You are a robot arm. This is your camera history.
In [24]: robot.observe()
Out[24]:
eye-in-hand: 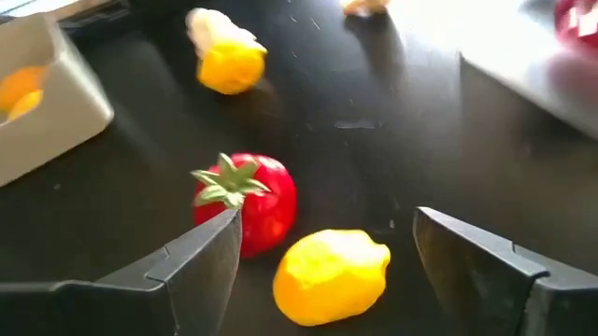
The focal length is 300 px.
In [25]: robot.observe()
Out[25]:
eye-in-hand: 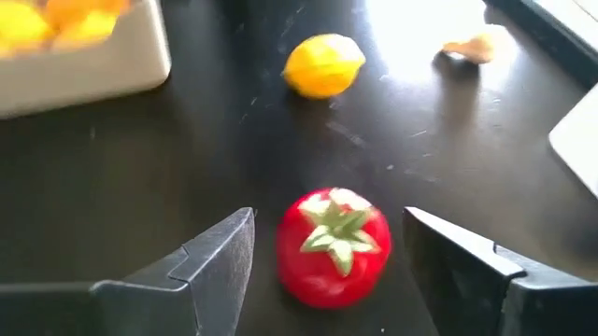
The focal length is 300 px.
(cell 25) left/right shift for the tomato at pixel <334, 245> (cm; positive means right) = 0.4
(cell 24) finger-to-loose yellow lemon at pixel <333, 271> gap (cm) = 6.4
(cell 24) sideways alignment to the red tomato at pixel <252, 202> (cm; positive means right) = -4.1
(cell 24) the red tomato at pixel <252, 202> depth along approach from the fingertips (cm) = 6.5
